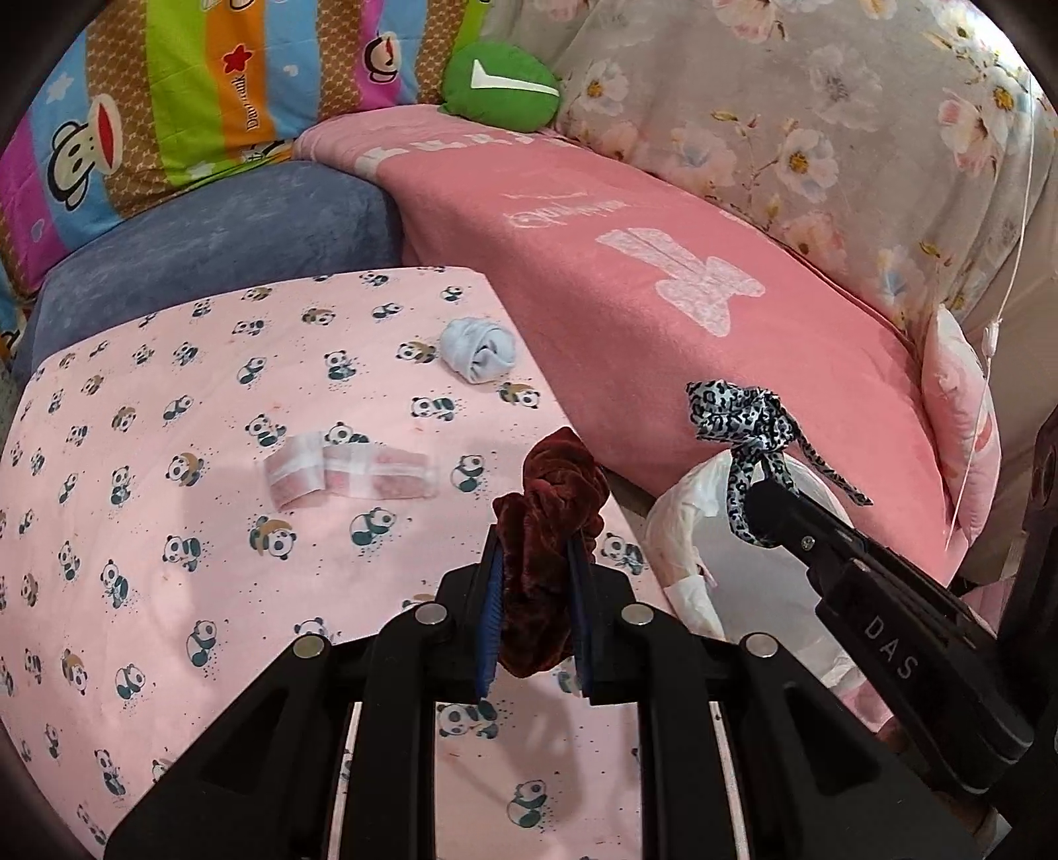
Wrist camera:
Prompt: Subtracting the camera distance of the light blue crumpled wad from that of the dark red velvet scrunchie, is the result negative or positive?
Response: Negative

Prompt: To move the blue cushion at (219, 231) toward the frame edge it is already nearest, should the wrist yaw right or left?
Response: Right

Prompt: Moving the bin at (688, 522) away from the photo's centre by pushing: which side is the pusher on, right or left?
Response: Left

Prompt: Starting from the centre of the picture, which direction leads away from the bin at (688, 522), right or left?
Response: Left

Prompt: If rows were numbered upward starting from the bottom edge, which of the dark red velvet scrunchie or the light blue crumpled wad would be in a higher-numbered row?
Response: The light blue crumpled wad

